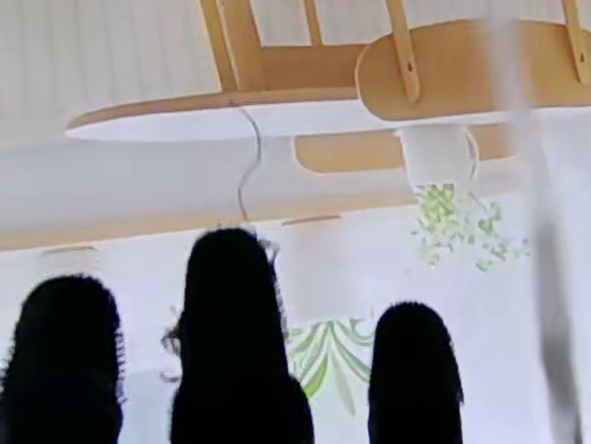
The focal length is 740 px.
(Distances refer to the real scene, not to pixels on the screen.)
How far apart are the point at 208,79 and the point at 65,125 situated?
0.075 meters

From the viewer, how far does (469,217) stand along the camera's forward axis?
419 millimetres

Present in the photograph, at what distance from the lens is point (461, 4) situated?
42.1cm

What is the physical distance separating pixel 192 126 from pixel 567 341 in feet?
0.828

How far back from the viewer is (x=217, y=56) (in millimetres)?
391

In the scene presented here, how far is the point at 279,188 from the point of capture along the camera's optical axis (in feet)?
1.297

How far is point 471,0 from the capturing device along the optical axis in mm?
422

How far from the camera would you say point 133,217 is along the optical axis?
1.238ft

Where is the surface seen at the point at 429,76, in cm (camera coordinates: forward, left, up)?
(41.6, -7.7, 8.3)

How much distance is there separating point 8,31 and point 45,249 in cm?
10.9

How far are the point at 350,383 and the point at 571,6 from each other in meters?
0.261

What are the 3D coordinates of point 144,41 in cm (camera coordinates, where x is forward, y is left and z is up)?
(38.5, 7.7, 9.3)

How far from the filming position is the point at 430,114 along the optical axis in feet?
1.366

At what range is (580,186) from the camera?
441mm

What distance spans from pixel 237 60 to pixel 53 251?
5.27 inches

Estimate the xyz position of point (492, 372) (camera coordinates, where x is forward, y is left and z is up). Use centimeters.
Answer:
(42.3, -11.5, -8.7)

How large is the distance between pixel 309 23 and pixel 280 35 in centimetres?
1.7

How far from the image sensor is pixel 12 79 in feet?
1.224
